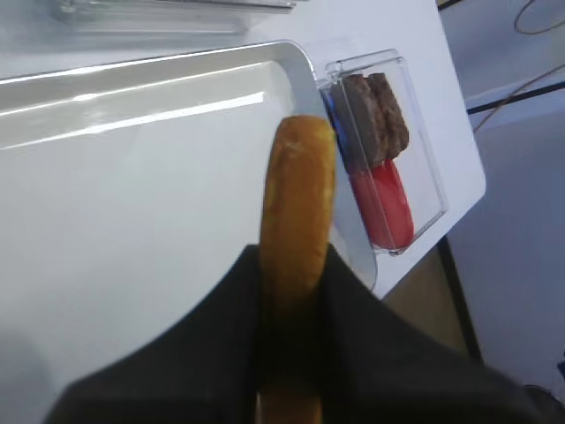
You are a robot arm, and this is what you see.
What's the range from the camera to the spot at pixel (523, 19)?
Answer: Its depth is about 43.2 in.
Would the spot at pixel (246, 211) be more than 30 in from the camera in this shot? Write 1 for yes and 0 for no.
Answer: 0
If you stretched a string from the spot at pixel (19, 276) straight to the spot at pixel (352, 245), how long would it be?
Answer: Around 11.5 in, point to point.
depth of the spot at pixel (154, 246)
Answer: Maybe 11.6 in.
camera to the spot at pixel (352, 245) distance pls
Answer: Estimated at 17.2 in.
